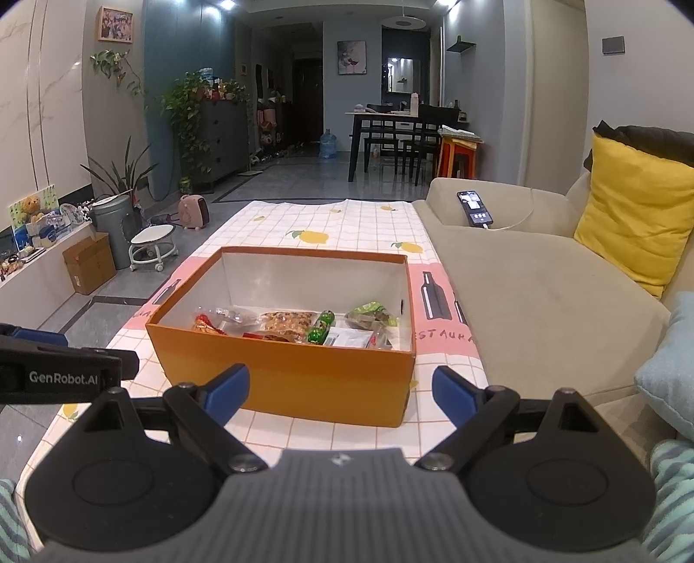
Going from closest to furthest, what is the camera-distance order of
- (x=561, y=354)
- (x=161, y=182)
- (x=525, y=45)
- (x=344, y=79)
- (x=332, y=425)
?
1. (x=332, y=425)
2. (x=561, y=354)
3. (x=525, y=45)
4. (x=161, y=182)
5. (x=344, y=79)

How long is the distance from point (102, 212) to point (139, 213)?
1.496 feet

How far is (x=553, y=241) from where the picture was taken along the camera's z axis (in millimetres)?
849

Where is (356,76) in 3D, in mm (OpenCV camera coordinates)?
(214, -3333, 4215)

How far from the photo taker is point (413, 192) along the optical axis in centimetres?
297.3

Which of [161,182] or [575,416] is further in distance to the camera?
[161,182]

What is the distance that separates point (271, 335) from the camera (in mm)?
456

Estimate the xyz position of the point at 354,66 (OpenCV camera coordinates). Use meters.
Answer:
(0.173, -3.488, 4.126)

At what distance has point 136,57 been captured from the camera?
1.70 metres

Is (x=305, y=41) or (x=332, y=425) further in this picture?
(x=305, y=41)

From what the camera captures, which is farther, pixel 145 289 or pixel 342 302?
pixel 145 289

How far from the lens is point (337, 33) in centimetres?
384.4

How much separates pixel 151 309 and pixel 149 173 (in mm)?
2502

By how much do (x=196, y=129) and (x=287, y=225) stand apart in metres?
2.51

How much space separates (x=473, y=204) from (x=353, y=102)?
4373mm

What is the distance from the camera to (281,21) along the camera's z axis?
358.9 centimetres

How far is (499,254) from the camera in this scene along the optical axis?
75.0 centimetres

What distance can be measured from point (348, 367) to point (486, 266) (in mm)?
524

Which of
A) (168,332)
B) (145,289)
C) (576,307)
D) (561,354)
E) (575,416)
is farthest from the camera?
(145,289)

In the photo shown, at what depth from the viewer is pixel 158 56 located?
6.452 ft

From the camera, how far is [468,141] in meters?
2.40

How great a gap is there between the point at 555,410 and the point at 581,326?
0.57 m

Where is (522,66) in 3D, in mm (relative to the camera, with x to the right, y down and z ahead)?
(1379, -1738, 1763)
